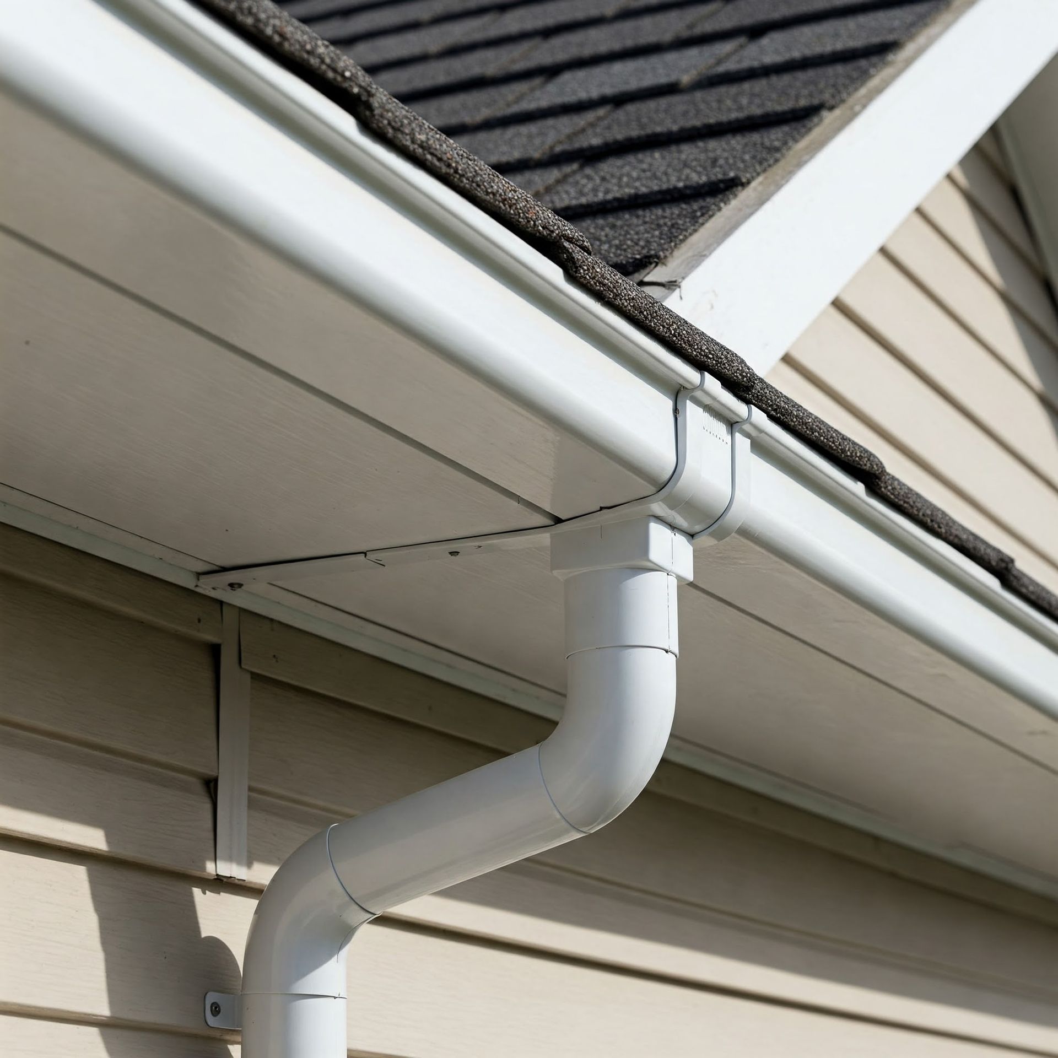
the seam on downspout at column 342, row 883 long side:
0.07 m.
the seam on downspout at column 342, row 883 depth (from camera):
1.41 m.
